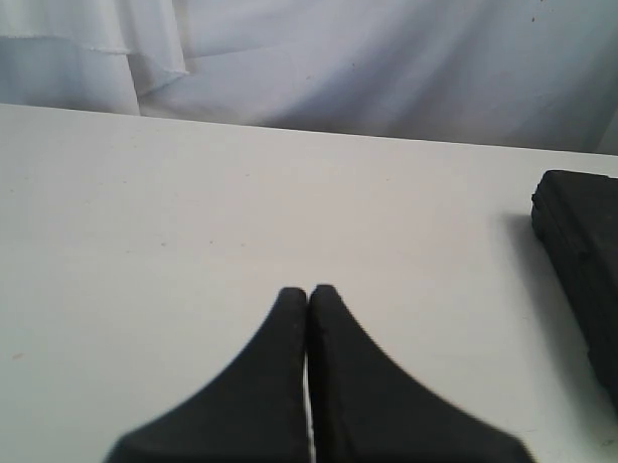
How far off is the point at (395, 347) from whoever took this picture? 361mm
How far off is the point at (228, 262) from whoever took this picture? 432mm
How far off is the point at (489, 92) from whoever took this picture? 804mm
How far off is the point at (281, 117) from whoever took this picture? 829mm
